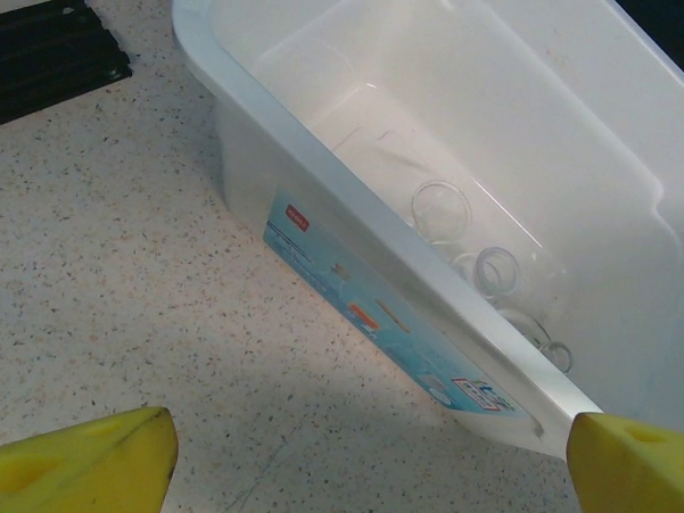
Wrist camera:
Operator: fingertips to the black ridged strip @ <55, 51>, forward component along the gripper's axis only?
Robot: Looks like 26.6 centimeters.
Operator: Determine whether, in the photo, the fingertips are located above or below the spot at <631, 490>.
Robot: In the photo, the fingertips are above the spot at <631, 490>.
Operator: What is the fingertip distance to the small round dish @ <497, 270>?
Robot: Something like 32.1 centimeters.
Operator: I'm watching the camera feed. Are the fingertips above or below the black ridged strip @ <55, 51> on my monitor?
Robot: In the photo, the fingertips are below the black ridged strip @ <55, 51>.
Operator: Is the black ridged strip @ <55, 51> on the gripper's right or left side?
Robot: Should be left.
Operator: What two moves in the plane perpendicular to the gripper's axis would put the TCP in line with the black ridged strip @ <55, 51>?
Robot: It's 21.9 centimeters to the left and 7.1 centimeters up in the gripper's frame.
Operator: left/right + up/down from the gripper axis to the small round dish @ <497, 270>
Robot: The sideways and vertical offset from the gripper's axis to the small round dish @ <497, 270> is 11.1 centimeters to the right and 10.3 centimeters down.
